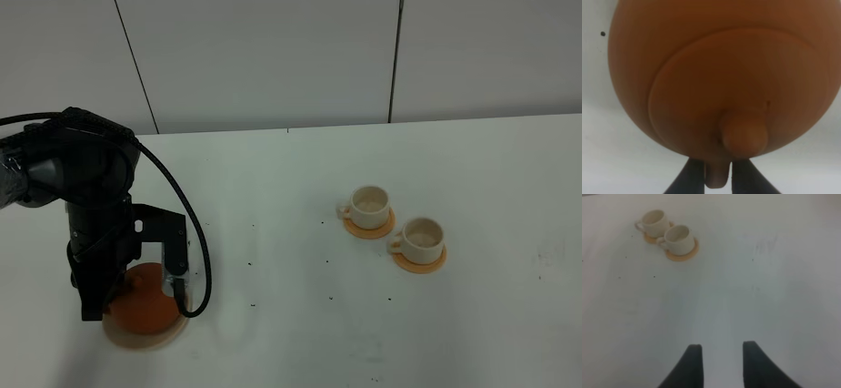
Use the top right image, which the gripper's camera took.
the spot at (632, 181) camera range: 230 mm
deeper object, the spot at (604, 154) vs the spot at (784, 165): The spot at (784, 165)
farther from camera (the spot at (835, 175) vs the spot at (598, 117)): The spot at (835, 175)
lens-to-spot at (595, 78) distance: 154 mm
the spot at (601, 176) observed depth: 222 mm
